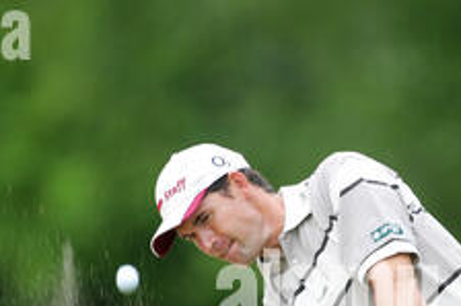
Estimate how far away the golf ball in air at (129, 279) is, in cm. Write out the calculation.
Edge pixels: (127, 264), (127, 294)
True size ≈ 13.7 cm
Size in pixels = 294 − 264 = 30 px
Focal length ≈ 3420 px
Distance = focal length × true size ÷ size in pixels = 3420 × 13.7 ÷ 30 = 1561.8 cm
